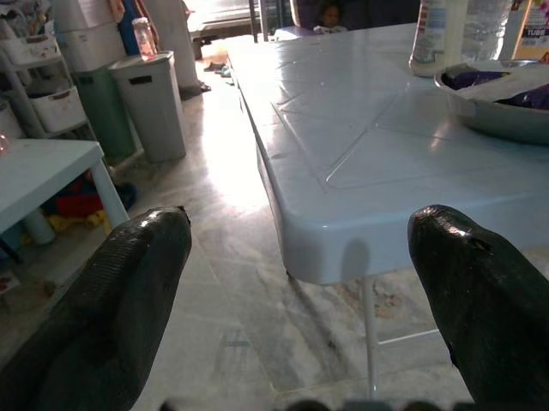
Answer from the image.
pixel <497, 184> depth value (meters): 0.211
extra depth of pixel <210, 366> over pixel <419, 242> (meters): 0.806
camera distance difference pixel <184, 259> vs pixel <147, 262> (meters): 0.029
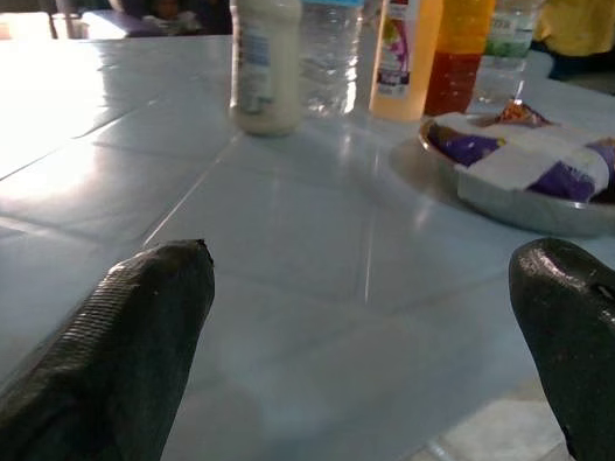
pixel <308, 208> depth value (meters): 0.290
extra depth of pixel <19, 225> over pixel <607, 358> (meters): 0.191
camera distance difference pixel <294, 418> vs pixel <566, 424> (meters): 0.081
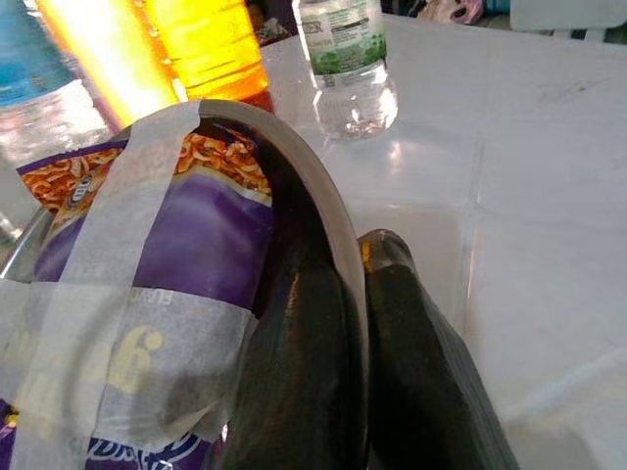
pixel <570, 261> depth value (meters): 0.149
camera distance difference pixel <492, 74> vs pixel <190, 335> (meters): 0.229
